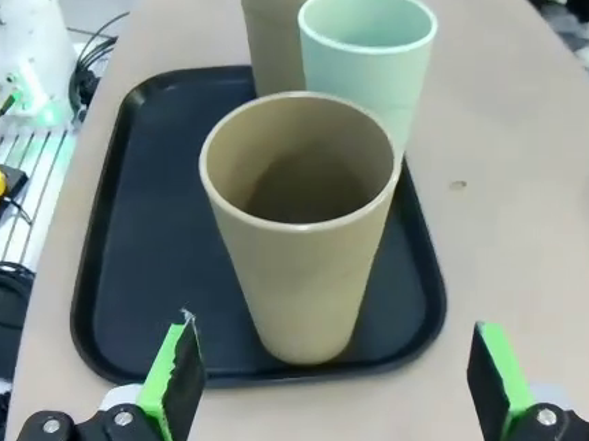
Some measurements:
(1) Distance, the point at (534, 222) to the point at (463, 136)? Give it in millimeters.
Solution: I'd say 114 millimeters.
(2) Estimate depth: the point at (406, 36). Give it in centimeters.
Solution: About 30.9 centimeters.
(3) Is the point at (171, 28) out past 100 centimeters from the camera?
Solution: no
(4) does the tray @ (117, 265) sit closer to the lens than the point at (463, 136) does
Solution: yes
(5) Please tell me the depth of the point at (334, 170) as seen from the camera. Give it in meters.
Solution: Close to 0.266 meters.
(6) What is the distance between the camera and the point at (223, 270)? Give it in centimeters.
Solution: Its depth is about 35.6 centimeters.
